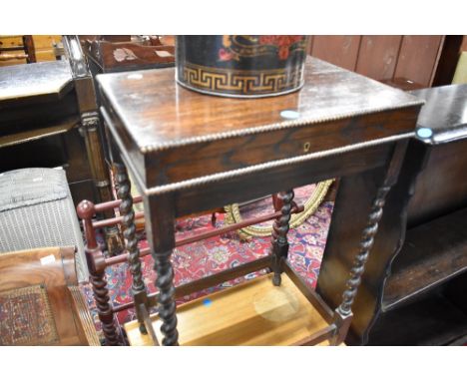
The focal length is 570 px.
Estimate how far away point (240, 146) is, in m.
0.958
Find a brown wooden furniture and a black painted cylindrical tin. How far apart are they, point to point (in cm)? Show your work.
Brown wooden furniture: pixel (251, 166), depth ≈ 98.2 cm
Black painted cylindrical tin: pixel (240, 64), depth ≈ 102.6 cm
Offset across the image ≈ 18.5 cm
Depth offset = 102.6 − 98.2 = 4.4 cm
Straight-line distance = √(offset across the image² + depth offset²) = √(18.5² + 4.4²) = 19.0 cm
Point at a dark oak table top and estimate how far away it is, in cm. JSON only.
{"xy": [246, 126], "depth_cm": 95.9}
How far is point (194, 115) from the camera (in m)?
0.993
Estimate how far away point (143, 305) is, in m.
1.491
